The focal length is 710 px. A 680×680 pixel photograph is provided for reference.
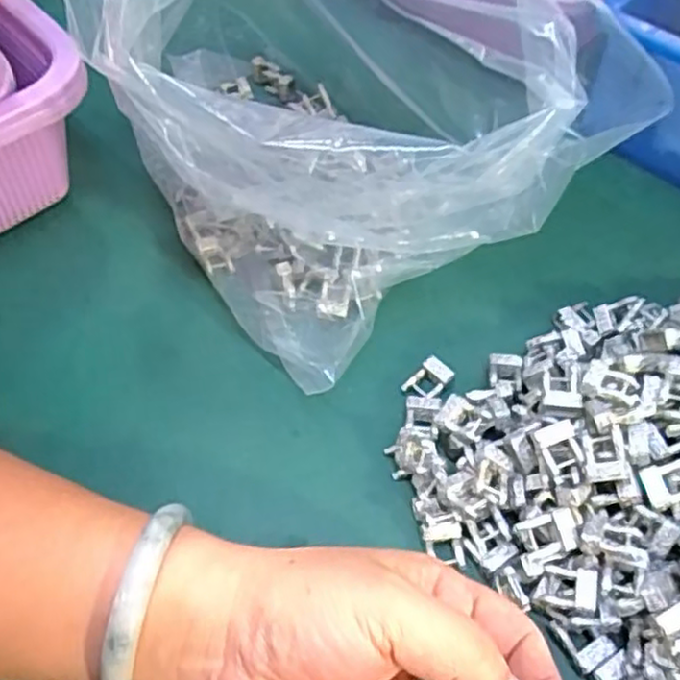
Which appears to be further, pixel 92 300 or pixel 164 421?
pixel 92 300

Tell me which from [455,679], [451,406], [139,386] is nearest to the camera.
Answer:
[455,679]

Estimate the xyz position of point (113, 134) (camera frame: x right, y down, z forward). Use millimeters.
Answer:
(-147, -134, 460)

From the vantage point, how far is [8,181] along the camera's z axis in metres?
0.365

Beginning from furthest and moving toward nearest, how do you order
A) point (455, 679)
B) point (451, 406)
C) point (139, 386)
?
point (139, 386), point (451, 406), point (455, 679)

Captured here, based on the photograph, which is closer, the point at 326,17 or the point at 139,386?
the point at 139,386

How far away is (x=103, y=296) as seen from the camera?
1.254ft

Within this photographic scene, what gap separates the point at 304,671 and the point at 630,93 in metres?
0.355

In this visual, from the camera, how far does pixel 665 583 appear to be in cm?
27.0

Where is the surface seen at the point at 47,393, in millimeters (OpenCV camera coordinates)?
(-143, 26, 345)

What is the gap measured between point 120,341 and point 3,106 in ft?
0.407

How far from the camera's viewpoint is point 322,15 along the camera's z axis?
39.1cm

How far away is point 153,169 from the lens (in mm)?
420

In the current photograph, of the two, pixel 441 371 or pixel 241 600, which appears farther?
pixel 441 371

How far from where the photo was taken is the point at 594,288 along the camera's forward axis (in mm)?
388

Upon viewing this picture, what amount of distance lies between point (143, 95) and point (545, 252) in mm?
224

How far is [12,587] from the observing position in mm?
234

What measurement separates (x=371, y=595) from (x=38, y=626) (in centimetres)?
11.3

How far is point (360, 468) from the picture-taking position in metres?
0.328

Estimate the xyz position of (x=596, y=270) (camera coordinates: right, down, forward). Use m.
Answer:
(0.144, -0.039, 0.396)

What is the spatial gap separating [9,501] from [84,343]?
0.419ft

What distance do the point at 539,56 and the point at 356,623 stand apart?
273 mm

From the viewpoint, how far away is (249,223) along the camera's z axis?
37.6 centimetres
